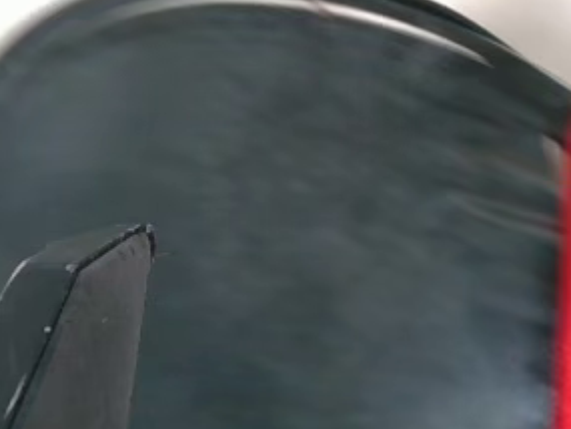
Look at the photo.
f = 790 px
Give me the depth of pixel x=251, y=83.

Approximately 206 millimeters

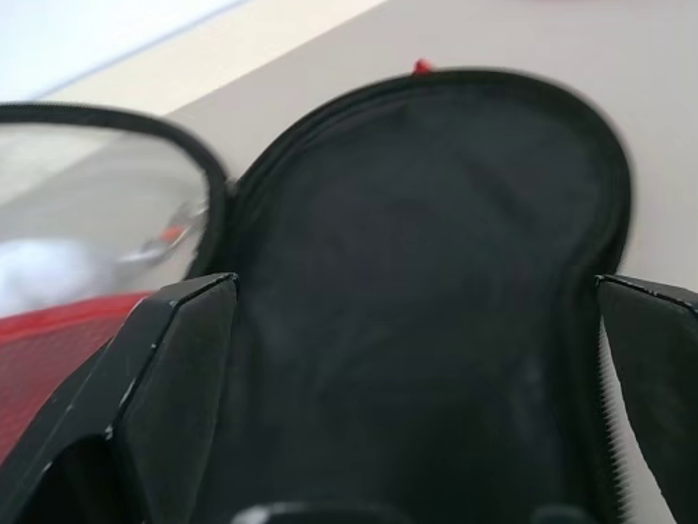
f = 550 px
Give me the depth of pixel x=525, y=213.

Approximately 205 millimeters

